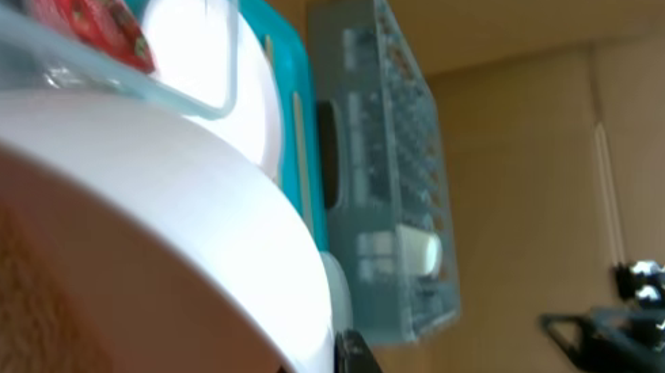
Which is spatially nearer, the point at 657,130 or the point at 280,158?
the point at 280,158

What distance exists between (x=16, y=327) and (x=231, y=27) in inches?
6.91

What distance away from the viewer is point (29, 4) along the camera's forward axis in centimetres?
21.7

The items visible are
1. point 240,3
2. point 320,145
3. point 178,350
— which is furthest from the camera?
point 320,145

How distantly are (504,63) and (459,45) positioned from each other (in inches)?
7.91

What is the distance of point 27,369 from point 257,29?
16.54 inches

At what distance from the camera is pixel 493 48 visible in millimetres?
1014

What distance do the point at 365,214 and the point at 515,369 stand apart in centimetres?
70.3

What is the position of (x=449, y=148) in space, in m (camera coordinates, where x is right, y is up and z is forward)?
(0.300, 0.097, 1.131)

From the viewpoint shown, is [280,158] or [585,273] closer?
[280,158]

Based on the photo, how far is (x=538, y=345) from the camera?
100.5 centimetres

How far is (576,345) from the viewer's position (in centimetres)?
48.1

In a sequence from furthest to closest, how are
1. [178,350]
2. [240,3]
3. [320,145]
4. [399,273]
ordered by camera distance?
1. [320,145]
2. [399,273]
3. [240,3]
4. [178,350]

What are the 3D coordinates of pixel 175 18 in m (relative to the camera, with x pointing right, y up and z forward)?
(-0.119, 0.127, 0.333)

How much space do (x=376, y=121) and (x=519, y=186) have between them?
2.066ft

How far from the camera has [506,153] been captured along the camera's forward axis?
1.086 m

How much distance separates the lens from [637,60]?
3.376 feet

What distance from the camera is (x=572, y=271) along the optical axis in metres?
1.006

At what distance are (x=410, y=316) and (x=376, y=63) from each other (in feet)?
1.089

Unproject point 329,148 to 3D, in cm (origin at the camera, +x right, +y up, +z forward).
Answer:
(-0.5, 5.1, 59.3)

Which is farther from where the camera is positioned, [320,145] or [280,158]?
[320,145]

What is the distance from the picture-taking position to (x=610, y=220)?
99.8 centimetres

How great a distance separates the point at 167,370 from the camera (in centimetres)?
12.5
